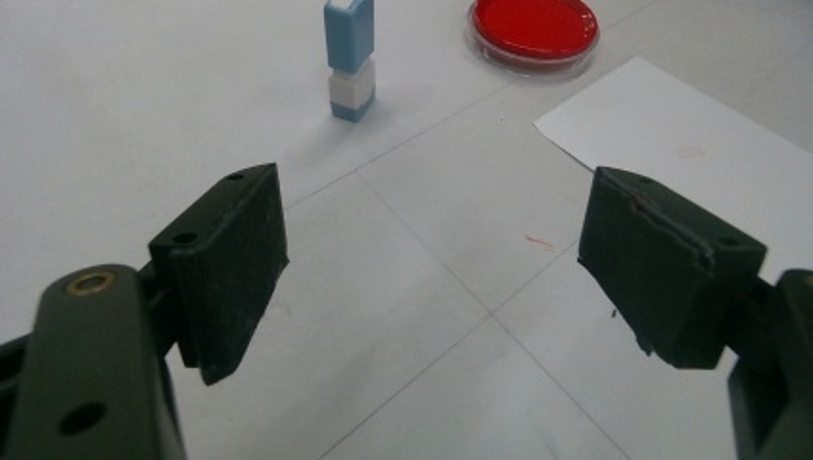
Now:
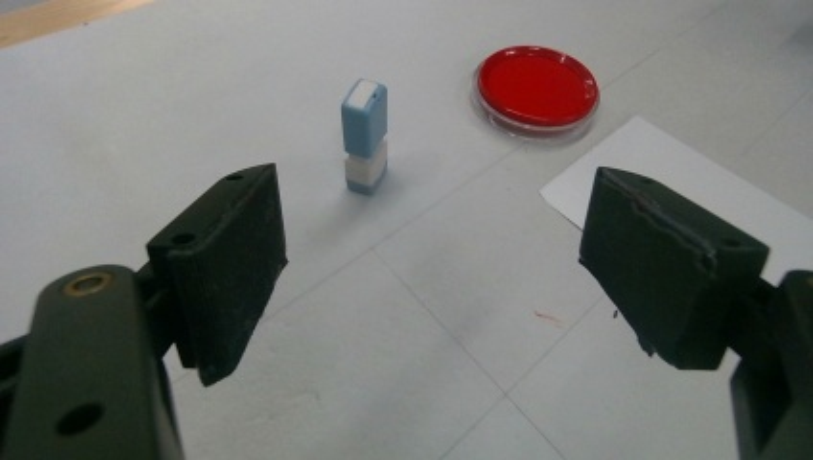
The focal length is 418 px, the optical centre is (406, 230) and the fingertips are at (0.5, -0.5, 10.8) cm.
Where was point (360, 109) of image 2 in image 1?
[344, 10]
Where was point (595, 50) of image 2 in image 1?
out of view
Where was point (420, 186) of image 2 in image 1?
[409, 115]
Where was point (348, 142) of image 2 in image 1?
[331, 55]
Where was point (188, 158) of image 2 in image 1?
[170, 83]
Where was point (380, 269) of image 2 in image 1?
[363, 190]
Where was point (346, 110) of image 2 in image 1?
[328, 12]
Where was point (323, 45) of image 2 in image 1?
out of view
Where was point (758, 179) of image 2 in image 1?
[764, 119]
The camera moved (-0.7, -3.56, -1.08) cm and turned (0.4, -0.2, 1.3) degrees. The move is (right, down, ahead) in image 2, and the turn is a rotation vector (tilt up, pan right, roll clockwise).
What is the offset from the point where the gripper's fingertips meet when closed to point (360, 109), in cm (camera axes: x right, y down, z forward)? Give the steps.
Same point in image 1: (344, 10)
Lens distortion: small
With the camera's turn undone = (344, 10) rotated by (-0.4, 0.2, -1.3) degrees = (341, 15)
Shift in y = 15 - 109 = -94 px
Pixels from centre = 15 - 230 = -215 px
Depth = (focal length * move down - pixels from centre * move ahead) / shift = (418 * (-3.56) - (-215) * (-1.08)) / (-94) = (-1488.08 - 232.2) / (-94) = -1720.28 / (-94) = 18.3 cm
Right of the camera = (x - centre x) * depth / focal length = (360 - 406) * 18.3 / 418 = -2.0 cm
Down from the camera = (y - centre y) * depth / focal length = (109 - 230) * 18.3 / 418 = -5.3 cm
Offset = (right, down, depth) - fingertips = (-2.0, -5.3, 18.3) - (0.5, -0.5, 10.8) = (-2.5, -4.8, 7.5) cm
If I closed now, would that point be between the fingertips? no
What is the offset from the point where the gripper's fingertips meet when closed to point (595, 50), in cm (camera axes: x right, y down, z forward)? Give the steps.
Same point in image 1: out of view, so can't triangulate
Depth: about 30.1 cm
Right of the camera: about 13.7 cm
Down from the camera: about -13.1 cm
Offset = (right, down, depth) - fingertips = (13.7, -13.1, 30.1) - (0.5, -0.5, 10.8) = (13.2, -12.6, 19.3) cm
If I closed now, would that point be between the fingertips? no
